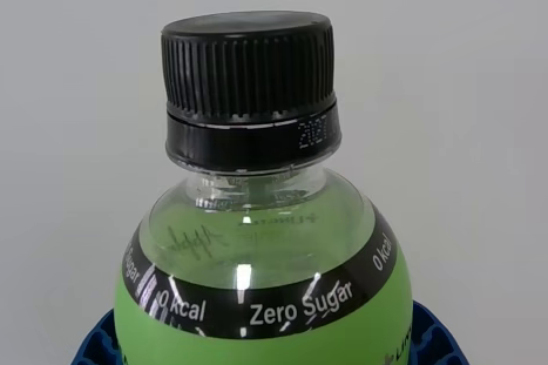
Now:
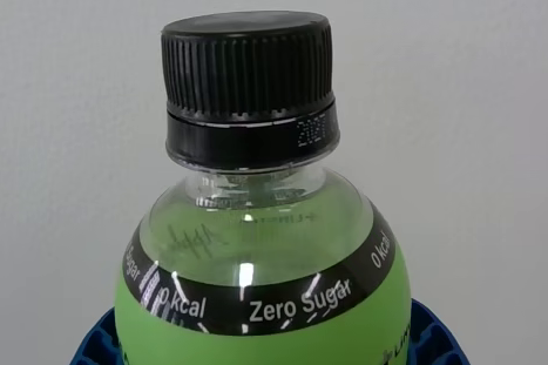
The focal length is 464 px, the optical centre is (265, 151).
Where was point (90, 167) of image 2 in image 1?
[147, 187]
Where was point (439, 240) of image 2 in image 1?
[426, 239]
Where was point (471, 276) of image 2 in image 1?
[453, 268]
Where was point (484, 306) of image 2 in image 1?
[465, 292]
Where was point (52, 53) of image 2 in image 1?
[117, 99]
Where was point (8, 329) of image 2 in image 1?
[75, 320]
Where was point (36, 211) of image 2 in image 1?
[102, 223]
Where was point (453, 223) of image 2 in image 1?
[437, 226]
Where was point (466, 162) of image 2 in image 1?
[445, 178]
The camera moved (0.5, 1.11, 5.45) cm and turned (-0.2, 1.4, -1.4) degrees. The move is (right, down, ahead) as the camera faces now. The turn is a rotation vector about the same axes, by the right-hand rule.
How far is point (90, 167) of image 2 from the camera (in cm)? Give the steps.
Match in image 1: (147, 187)
Lens distortion: small
With the camera's turn undone = (147, 187) rotated by (0.2, -1.4, 1.4) degrees = (134, 183)
Disparity in x = 134 - 90 = 44 px
Pixels from centre = 134 - 265 = -131 px
Depth = (focal length * move right - pixels from centre * move ahead) / disparity = (464 * 0.5 - (-131) * 5.45) / 44 = (232 - (-713.95)) / 44 = 945.95 / 44 = 21.5 cm
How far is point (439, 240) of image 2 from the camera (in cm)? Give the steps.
Match in image 1: (426, 239)
Lens distortion: small
With the camera's turn undone = (426, 239) rotated by (0.2, -1.4, 1.4) degrees = (411, 240)
Disparity in x = 411 - 439 = -28 px
Pixels from centre = 411 - 265 = 146 px
Depth = (focal length * move right - pixels from centre * move ahead) / disparity = (464 * 0.5 - 146 * 5.45) / (-28) = (232 - 795.7) / (-28) = -563.7 / (-28) = 20.1 cm
